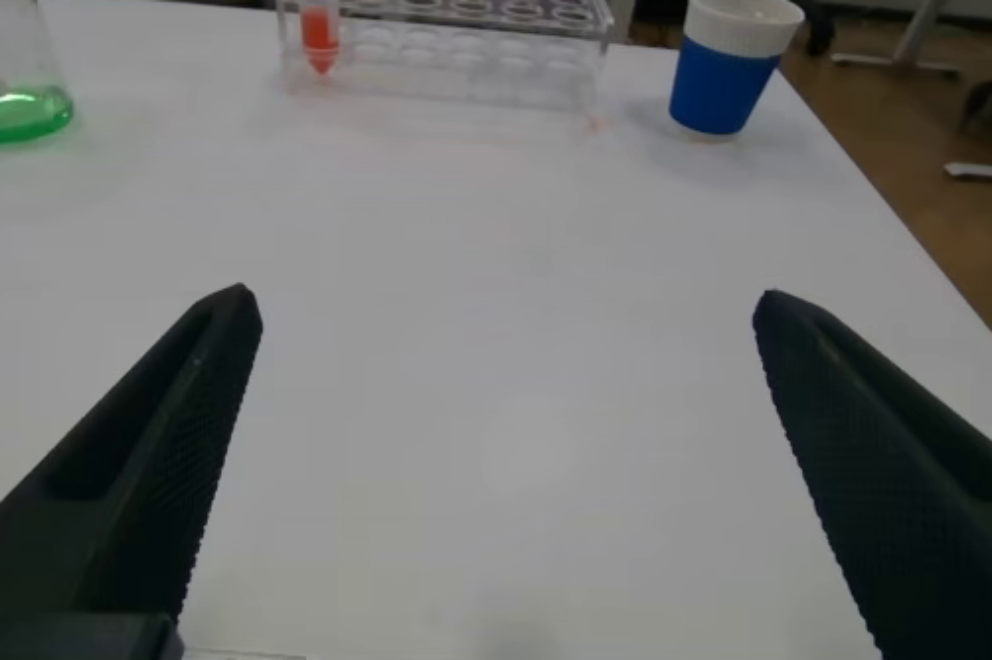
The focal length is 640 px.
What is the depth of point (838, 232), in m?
0.41
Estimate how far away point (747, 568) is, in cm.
24.3
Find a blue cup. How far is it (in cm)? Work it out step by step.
Pixel: (744, 22)
Edge pixels: (681, 53), (772, 70)
Apparent size = √((772 - 681)² + (70 - 53)²) = 93 px
Real size ≈ 6.4 cm
Depth = focal length × real size / apparent size = 640 × 6.4 / 93 = 44.0 cm
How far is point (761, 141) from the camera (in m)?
0.50
